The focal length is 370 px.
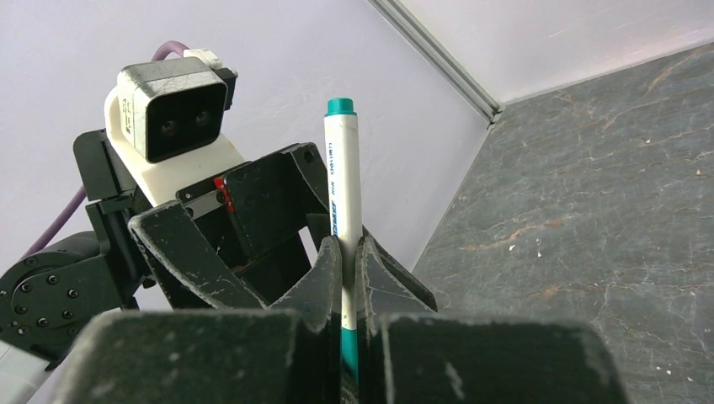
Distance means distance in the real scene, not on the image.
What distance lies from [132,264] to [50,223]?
372mm

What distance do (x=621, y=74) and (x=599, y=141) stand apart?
13.1cm

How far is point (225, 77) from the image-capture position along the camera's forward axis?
0.182 metres

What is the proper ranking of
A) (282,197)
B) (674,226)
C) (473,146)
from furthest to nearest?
(473,146) → (674,226) → (282,197)

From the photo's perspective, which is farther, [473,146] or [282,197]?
[473,146]

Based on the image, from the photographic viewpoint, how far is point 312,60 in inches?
26.12

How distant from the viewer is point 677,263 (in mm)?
336

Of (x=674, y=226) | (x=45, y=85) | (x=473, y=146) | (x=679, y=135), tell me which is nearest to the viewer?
(x=674, y=226)

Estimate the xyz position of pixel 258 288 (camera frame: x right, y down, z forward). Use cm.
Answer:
(-5.3, 4.7, 20.0)

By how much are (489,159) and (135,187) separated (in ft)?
1.976

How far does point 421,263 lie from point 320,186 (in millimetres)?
482

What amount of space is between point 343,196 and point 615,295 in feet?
1.190

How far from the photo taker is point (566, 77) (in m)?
0.636

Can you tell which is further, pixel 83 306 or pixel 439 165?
pixel 439 165

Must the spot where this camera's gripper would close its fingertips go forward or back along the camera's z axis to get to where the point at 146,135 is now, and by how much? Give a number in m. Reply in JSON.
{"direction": "forward", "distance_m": 0.020}

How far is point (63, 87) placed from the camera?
509 mm

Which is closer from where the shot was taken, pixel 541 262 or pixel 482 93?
pixel 541 262

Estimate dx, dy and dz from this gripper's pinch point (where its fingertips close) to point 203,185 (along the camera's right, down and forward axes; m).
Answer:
(-0.079, -0.026, 0.043)

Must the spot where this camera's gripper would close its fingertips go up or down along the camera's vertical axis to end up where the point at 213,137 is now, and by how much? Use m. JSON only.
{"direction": "up", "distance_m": 0.053}

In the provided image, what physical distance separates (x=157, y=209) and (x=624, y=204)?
46.9 cm

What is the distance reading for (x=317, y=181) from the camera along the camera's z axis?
214 millimetres

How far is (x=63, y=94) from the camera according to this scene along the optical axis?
50.9cm

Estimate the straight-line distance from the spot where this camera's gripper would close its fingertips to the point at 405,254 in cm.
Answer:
61.2

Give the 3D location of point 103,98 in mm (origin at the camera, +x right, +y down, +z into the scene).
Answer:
(-370, -154, 531)

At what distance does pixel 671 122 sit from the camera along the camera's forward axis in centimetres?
42.7

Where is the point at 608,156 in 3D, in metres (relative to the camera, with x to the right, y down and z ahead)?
(0.329, -0.061, 0.469)

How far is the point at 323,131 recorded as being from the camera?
675 mm
